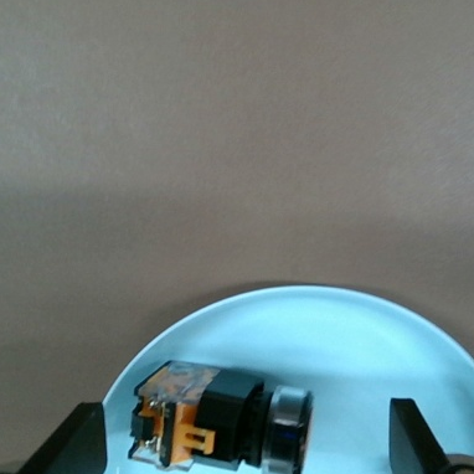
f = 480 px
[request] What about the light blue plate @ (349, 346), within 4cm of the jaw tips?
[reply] No.
